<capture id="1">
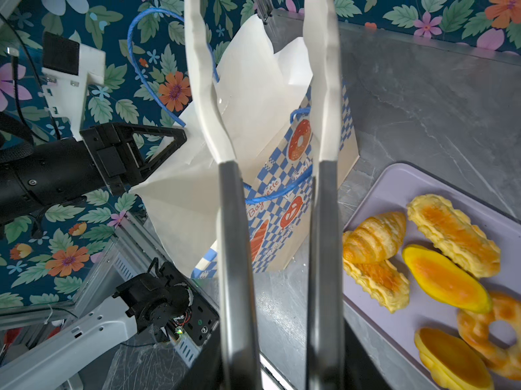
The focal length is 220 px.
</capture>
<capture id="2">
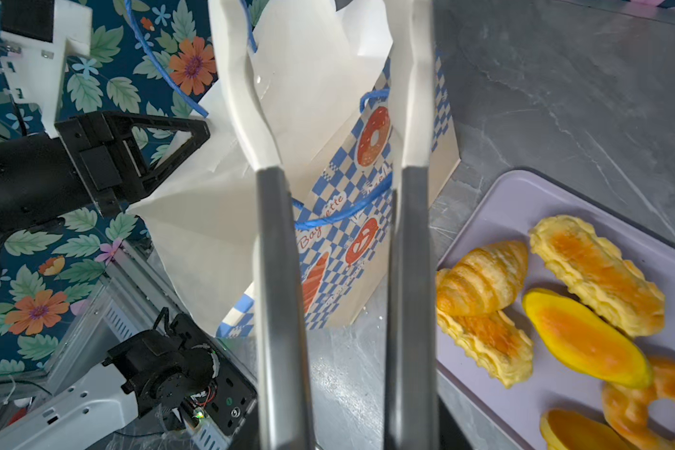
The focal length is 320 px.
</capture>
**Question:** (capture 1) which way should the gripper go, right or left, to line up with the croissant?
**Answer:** right

